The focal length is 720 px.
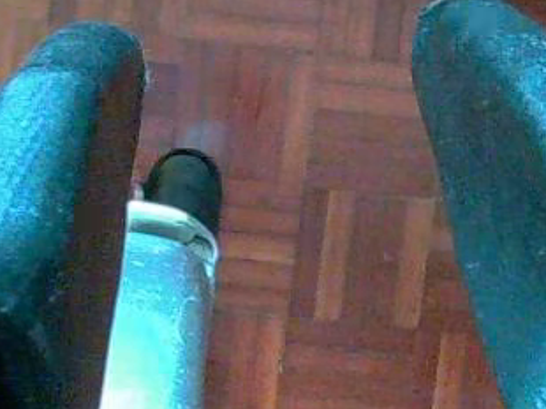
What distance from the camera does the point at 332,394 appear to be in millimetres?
716

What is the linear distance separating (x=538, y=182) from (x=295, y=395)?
677 millimetres

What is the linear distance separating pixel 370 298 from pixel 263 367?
0.124m

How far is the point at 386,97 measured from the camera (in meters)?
0.662

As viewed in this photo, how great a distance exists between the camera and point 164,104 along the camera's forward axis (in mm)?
658

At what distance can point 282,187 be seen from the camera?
676 mm

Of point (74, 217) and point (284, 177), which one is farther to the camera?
point (284, 177)

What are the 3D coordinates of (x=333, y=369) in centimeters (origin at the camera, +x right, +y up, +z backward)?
(5.8, -15.8, -71.2)

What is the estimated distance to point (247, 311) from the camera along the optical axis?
0.699 metres

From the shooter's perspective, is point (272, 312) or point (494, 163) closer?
point (494, 163)

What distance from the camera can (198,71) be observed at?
0.652 m

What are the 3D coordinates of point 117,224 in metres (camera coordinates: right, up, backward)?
(-0.017, -0.002, -0.077)

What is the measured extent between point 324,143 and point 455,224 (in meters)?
0.584

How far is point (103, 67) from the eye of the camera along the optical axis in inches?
2.95

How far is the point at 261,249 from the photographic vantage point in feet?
2.258

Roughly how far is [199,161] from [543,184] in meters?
0.605

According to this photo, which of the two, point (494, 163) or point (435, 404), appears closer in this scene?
point (494, 163)

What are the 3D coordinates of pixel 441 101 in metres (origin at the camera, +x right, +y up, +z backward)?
(0.022, 0.013, -0.090)

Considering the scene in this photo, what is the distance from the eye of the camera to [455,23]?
0.086 meters

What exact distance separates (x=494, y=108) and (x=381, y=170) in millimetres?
607

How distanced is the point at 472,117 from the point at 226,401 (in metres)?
0.673
